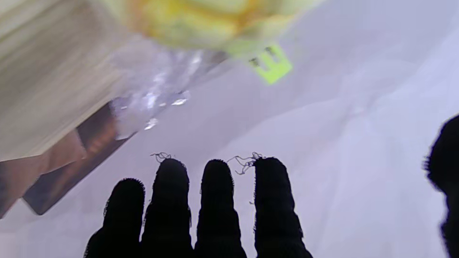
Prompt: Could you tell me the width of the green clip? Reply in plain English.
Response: About 2 inches, judging by the image.

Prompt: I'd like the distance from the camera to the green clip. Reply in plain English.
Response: 14 inches.

